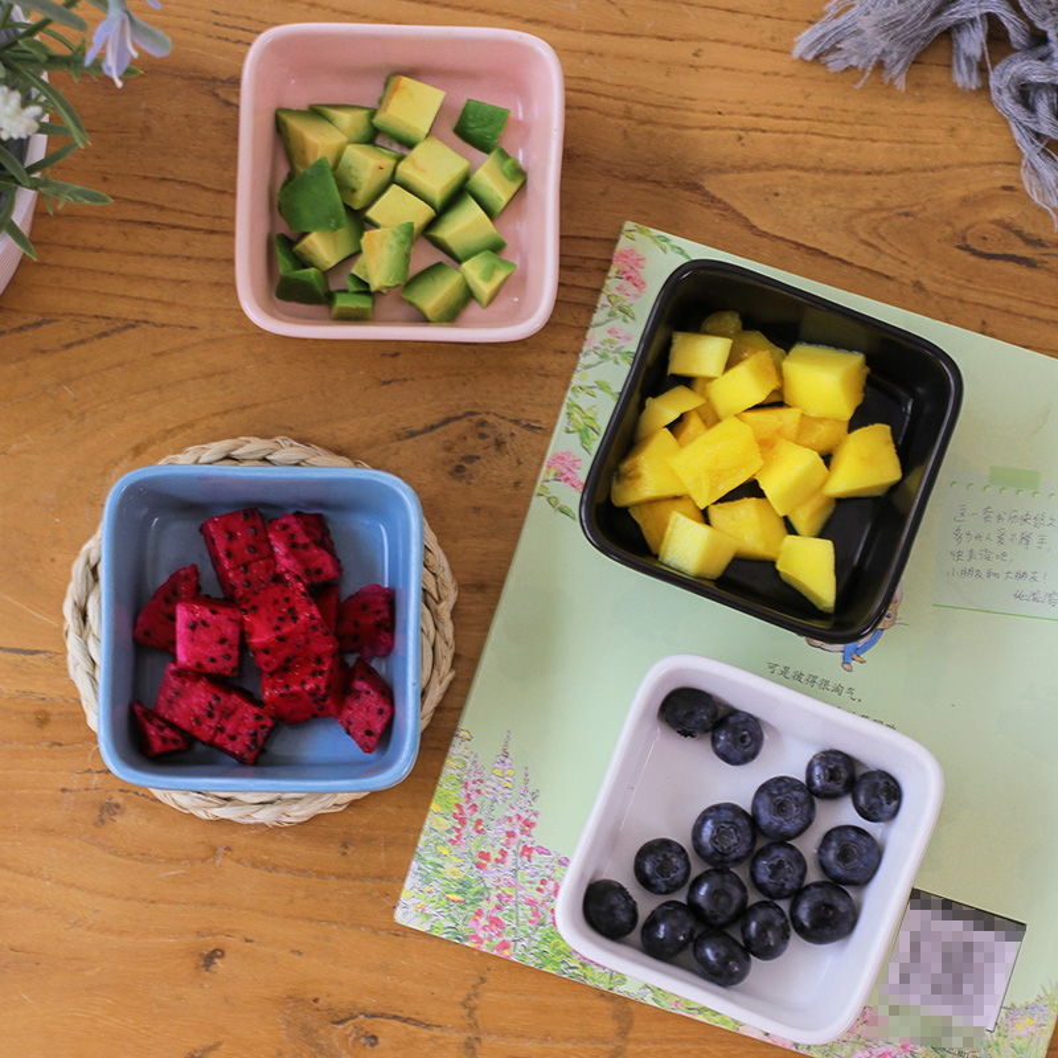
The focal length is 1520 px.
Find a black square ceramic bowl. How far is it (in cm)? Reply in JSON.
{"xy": [853, 523], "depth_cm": 44.3}
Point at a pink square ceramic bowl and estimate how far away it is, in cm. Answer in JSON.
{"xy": [363, 81], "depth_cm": 44.6}
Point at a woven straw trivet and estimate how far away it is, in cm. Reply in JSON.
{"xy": [261, 803], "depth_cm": 42.4}
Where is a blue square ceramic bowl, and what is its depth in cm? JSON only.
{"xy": [177, 542], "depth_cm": 43.7}
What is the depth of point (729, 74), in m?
0.456
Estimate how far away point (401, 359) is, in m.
0.448
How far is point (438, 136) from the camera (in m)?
0.449
